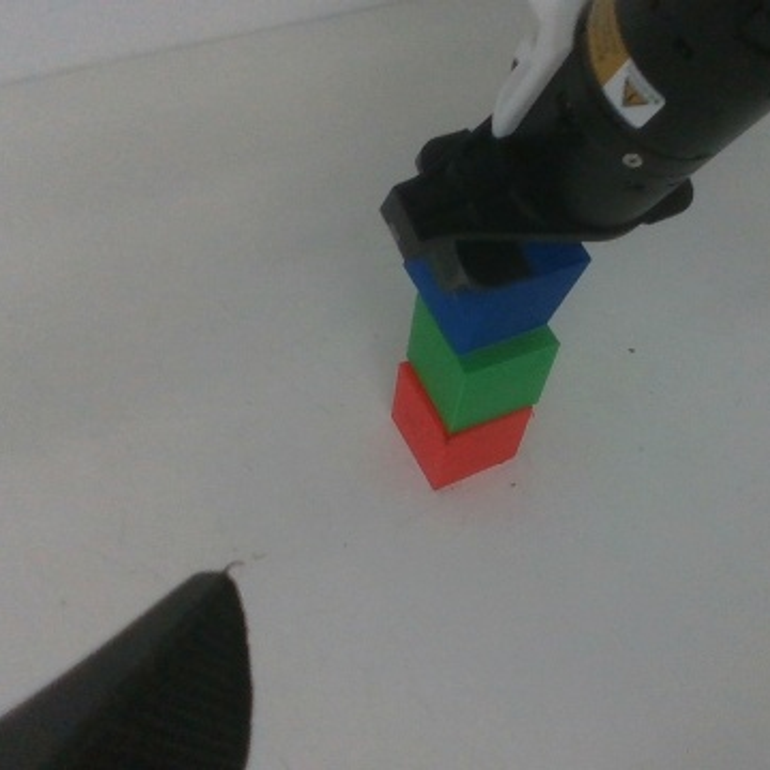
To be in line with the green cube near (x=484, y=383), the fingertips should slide 0.016 meters left.
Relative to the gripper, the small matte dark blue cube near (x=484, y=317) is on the left.
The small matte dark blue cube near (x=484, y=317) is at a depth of 0.387 meters.
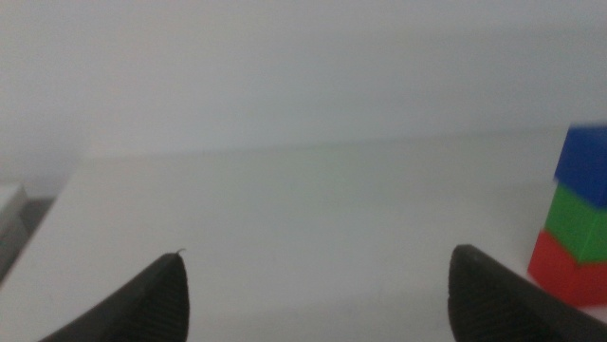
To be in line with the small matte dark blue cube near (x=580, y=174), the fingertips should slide 0.201 meters right.
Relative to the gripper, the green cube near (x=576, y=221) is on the right.
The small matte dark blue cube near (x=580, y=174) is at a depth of 0.319 meters.
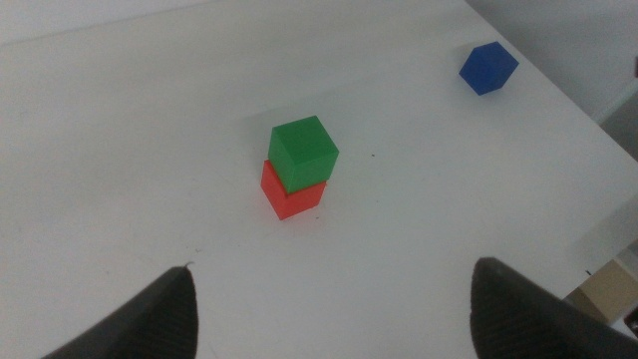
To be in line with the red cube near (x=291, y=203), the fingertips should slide 0.032 meters left.
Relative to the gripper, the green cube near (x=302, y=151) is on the left.
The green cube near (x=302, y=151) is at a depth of 0.424 meters.
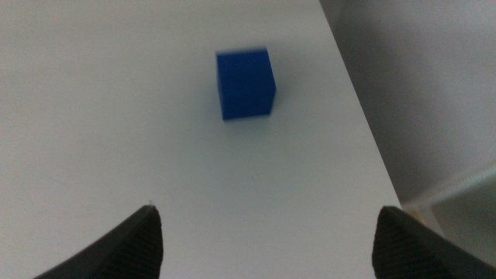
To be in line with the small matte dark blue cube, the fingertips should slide 0.009 meters left.
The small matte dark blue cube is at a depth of 0.320 meters.
